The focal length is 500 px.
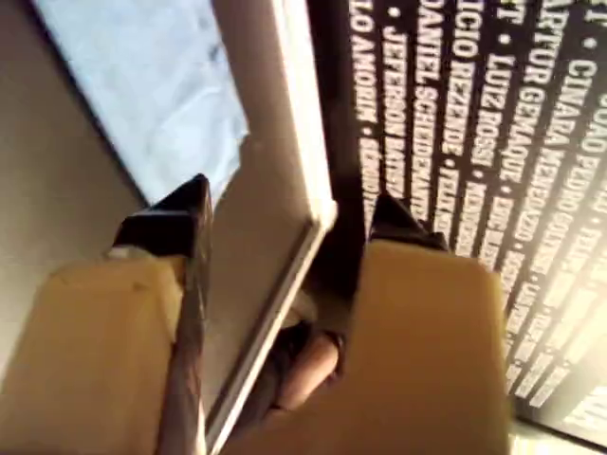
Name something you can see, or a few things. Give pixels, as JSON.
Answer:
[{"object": "cloth", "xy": [151, 86]}]

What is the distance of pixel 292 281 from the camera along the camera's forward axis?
2.707 feet

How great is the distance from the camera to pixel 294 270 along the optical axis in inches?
32.72
